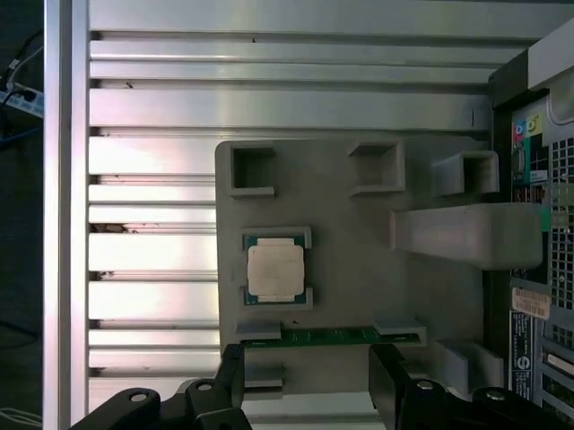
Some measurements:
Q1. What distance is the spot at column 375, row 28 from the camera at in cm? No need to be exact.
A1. 30

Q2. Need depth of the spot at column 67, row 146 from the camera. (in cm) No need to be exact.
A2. 29

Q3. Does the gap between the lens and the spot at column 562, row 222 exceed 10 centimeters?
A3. yes

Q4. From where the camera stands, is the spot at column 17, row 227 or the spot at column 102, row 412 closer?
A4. spot at column 102, row 412

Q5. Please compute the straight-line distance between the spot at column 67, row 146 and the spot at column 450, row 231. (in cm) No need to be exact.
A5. 30

